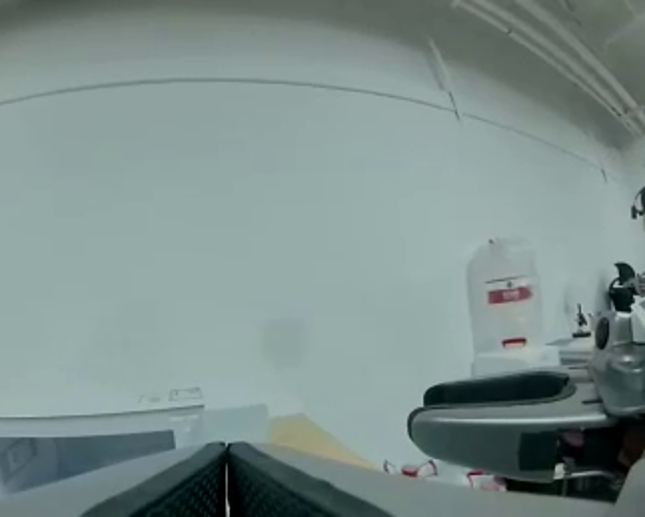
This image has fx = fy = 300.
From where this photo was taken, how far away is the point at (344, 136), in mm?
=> Approx. 1381 mm.
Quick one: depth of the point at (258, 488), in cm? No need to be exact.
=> Approx. 8 cm.
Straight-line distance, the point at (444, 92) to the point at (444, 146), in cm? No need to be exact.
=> Approx. 46 cm.
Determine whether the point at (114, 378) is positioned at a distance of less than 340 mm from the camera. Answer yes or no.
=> No.
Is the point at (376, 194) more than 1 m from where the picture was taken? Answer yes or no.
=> Yes.
